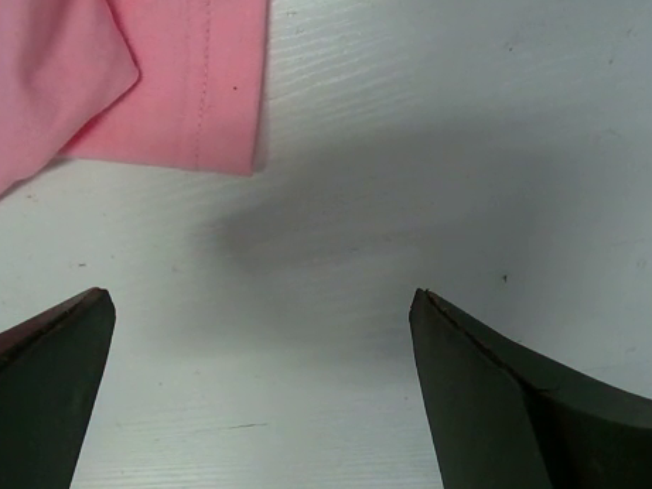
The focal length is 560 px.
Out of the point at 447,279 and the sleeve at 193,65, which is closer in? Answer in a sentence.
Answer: Weighing the point at 447,279 against the sleeve at 193,65 for camera distance, the nearer is the sleeve at 193,65.
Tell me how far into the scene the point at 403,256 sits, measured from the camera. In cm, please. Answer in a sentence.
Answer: The point at 403,256 lies at roughly 18.8 centimetres from the camera.
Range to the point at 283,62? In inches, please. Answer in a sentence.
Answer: Seen from the camera, the point at 283,62 lies at a depth of 6.3 inches.
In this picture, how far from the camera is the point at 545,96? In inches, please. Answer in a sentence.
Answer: Along the camera's viewing axis, the point at 545,96 is 6.3 inches out.
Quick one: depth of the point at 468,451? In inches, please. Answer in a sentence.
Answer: The distance from the camera to the point at 468,451 is 4.3 inches.
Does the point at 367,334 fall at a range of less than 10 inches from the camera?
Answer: yes
